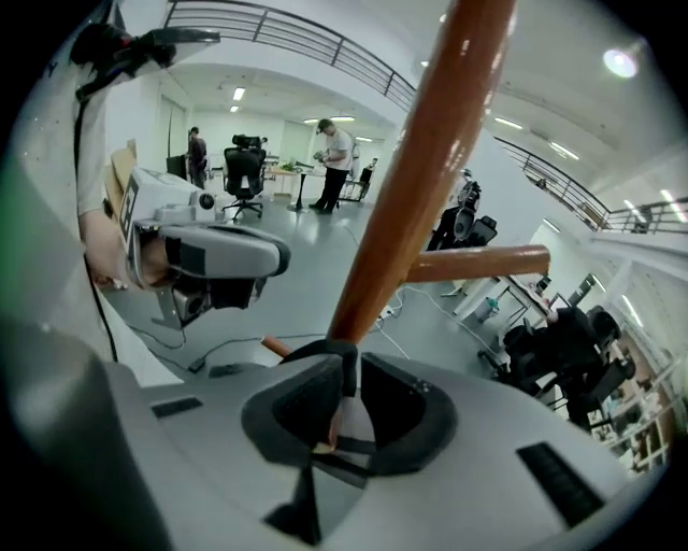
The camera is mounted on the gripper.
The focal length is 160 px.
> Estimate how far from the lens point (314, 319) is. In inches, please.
52.9in
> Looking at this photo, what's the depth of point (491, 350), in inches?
60.5in
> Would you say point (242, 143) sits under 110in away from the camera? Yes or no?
Yes
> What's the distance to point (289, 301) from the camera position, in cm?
140.7cm
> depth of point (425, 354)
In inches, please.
50.7in
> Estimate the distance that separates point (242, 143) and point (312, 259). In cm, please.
171.6cm
